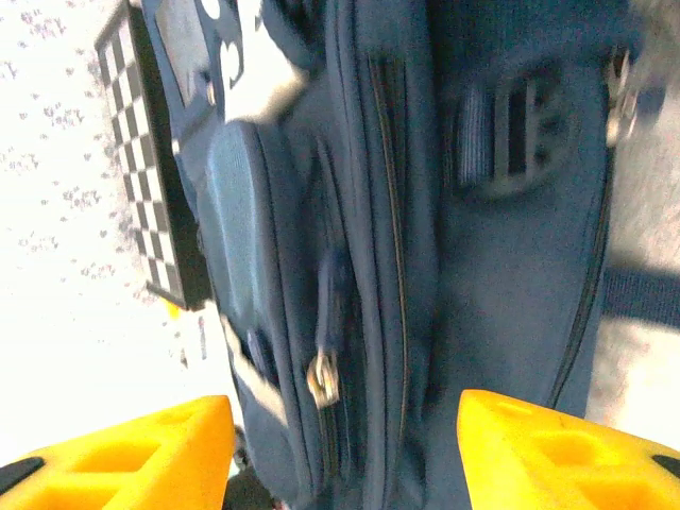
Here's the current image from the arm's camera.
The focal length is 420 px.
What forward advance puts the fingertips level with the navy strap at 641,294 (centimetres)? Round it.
8 cm
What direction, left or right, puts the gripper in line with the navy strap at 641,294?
right
